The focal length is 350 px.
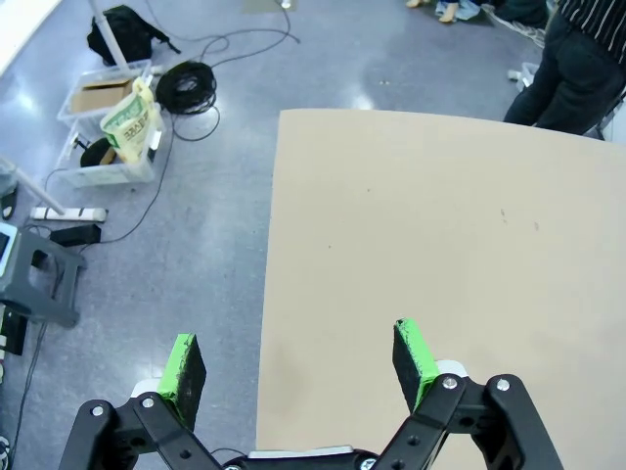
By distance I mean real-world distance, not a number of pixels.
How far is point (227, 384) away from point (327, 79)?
5.305 ft

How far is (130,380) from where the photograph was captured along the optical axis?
124.9 centimetres

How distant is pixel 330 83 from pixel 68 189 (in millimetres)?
1569

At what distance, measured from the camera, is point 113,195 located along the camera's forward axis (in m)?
1.570

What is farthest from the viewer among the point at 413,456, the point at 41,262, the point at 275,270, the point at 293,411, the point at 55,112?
the point at 55,112

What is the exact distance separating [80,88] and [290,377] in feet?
7.391

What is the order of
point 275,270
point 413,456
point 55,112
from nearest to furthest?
point 413,456 < point 275,270 < point 55,112

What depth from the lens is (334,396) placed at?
37.0 centimetres

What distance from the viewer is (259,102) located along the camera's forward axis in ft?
5.756

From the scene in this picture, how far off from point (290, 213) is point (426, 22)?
7.870 feet

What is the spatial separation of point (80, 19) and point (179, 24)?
1417mm

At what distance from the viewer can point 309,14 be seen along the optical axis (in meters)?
2.083

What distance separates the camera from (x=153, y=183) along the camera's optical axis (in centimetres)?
158.4

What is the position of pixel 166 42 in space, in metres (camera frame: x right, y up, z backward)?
(-1.038, 1.421, -1.943)

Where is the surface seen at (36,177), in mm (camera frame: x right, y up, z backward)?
(-1717, 456, -1622)

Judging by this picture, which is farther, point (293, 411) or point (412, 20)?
point (412, 20)

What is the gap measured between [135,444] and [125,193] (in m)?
1.782

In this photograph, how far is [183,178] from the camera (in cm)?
158.6

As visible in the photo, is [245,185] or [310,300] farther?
[245,185]

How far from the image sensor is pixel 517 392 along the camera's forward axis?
8.5 centimetres

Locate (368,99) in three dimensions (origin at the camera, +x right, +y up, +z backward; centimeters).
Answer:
(25.5, 81.7, -174.8)

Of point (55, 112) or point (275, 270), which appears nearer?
point (275, 270)

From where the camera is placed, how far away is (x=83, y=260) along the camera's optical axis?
1427mm
